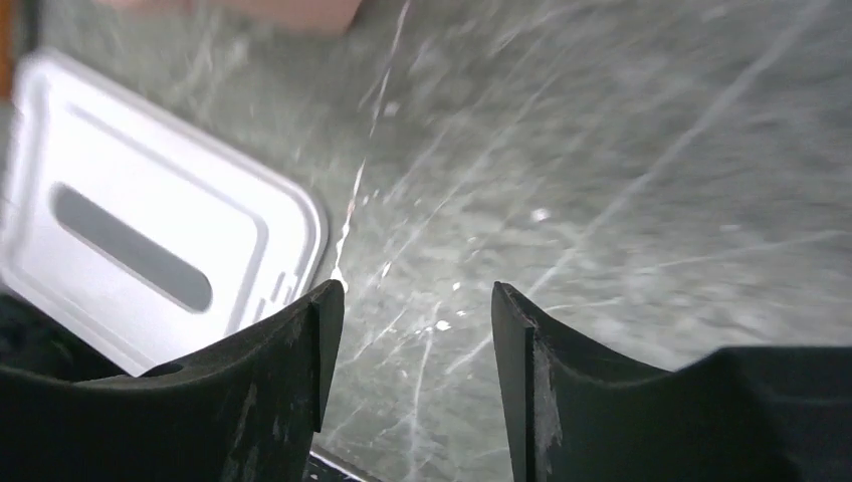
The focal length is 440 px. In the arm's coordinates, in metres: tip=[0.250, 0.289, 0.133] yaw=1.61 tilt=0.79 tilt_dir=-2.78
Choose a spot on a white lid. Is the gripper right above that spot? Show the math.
White lid: pixel (164, 238)
Spot straight below the gripper: (488, 243)
Error right in the picture ≈ -0.250 m
Error up in the picture ≈ -0.005 m
Picture right, in the arm's axes = (cos(yaw), sin(yaw)) = (cos(1.61), sin(1.61)) = (-0.039, 0.999)
Picture up, in the arm's axes = (-sin(yaw), cos(yaw)) = (-0.999, -0.039)
Move = error right · picture right + error up · picture up = -0.250 · (-0.039, 0.999) + (-0.005) · (-0.999, -0.039) = (0.015, -0.250) m
Target = tip + move = (0.250, 0.289) + (0.015, -0.250) = (0.265, 0.039) m
Distance to move = √(0.015² + (-0.250)²) = 0.250 m
Lined up (within 0.02 m)? 0.250 ≥ 0.02, so no
